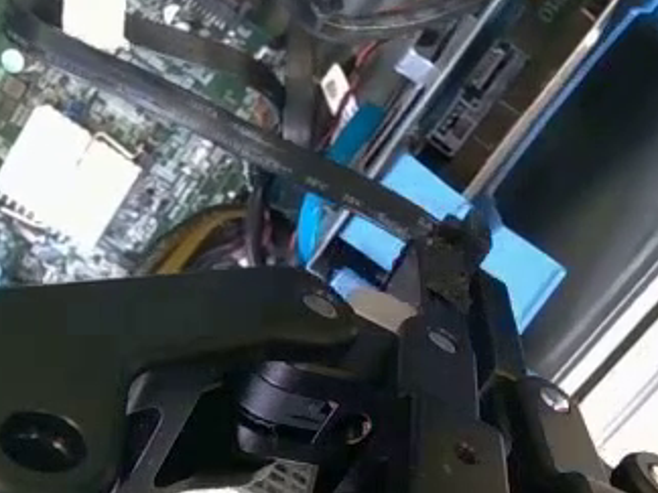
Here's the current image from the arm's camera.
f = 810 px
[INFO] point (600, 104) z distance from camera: 29.7cm
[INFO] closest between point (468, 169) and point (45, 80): point (468, 169)
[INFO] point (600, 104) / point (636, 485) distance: 21.8cm
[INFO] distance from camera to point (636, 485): 10.5cm
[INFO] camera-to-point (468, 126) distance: 19.2cm
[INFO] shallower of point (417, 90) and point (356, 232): point (356, 232)
